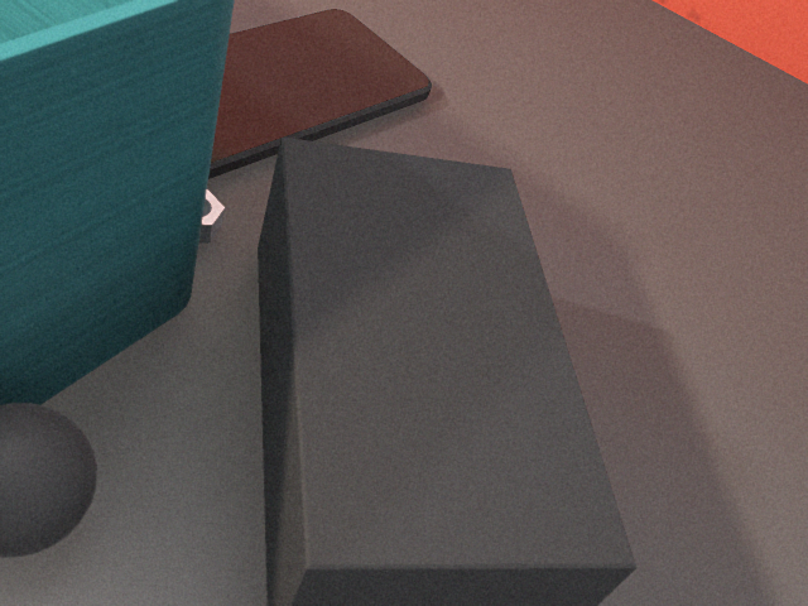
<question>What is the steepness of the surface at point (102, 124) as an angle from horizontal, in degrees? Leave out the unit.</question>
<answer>90</answer>
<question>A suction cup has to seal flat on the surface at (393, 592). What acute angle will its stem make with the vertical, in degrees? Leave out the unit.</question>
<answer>90</answer>
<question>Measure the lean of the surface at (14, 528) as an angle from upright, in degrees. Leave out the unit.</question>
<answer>24</answer>
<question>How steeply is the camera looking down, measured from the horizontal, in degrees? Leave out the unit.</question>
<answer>45</answer>
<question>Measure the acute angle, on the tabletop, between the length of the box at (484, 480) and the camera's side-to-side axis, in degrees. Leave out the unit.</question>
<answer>82</answer>
